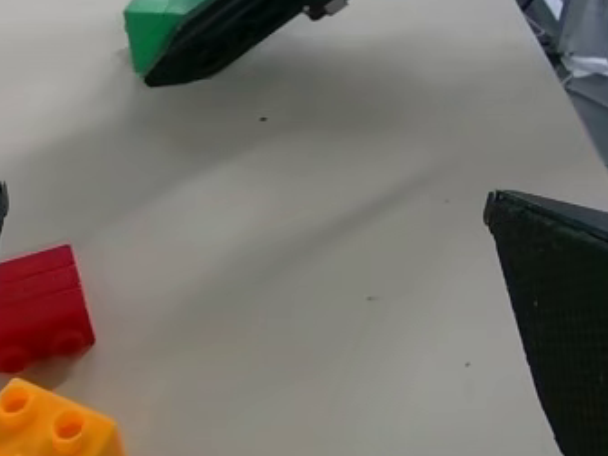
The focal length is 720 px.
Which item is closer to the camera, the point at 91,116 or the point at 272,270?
the point at 272,270

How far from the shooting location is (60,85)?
314 mm

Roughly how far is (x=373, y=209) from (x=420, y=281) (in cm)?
3.6

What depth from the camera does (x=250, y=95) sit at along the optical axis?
0.997 feet

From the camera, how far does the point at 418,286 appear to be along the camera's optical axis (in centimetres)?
22.6

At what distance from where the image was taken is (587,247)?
0.08 m

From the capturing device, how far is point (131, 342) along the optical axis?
0.675ft

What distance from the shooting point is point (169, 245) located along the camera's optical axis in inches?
9.33

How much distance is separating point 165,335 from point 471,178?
0.411ft

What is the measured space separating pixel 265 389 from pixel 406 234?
0.08 m

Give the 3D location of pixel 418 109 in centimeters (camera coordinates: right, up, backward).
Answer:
(4.6, 4.9, -29.6)

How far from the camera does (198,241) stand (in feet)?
0.78

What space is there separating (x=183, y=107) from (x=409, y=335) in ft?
0.47

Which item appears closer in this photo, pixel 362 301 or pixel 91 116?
pixel 362 301

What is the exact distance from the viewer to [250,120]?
290mm

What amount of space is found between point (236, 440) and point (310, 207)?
93 mm

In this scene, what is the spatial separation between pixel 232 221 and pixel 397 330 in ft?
0.23

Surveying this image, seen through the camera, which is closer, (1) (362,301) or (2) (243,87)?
(1) (362,301)

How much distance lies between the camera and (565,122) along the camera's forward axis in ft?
0.96

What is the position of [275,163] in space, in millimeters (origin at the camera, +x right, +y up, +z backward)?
(-11, 24, -270)

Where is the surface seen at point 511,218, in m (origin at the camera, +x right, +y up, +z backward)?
(0.027, 0.002, -0.101)
